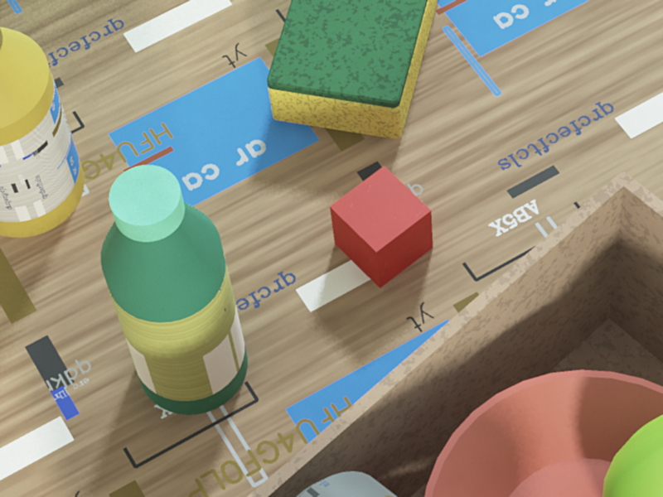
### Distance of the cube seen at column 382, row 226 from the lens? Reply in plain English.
Depth: 0.920 m.

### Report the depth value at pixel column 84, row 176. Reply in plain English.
0.989 m from the camera.

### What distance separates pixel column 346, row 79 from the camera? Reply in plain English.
That's 0.967 m.

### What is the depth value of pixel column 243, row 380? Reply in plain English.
It's about 0.920 m away.

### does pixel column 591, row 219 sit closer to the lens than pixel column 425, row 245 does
yes

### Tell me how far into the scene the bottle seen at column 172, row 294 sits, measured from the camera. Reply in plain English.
About 0.821 m.

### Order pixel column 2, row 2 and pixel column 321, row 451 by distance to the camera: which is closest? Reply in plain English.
Pixel column 321, row 451 is the nearer one.

